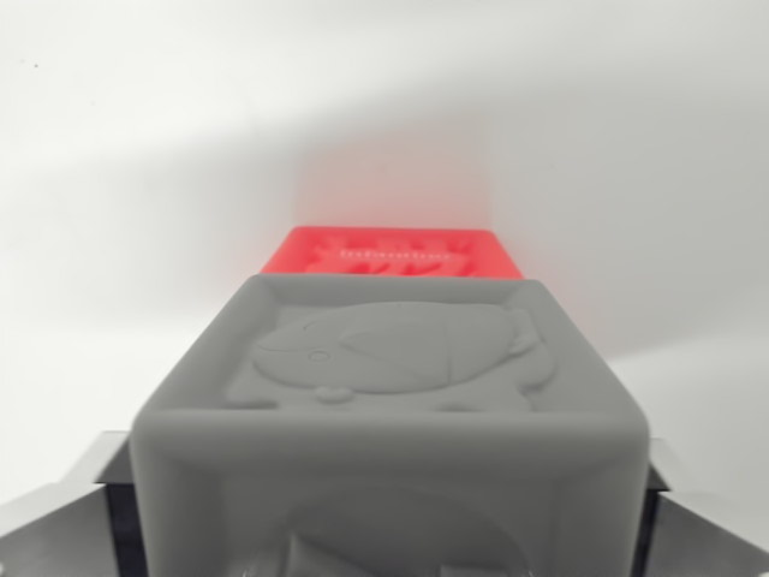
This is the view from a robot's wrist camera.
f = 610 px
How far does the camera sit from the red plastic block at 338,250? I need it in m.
0.145 m.

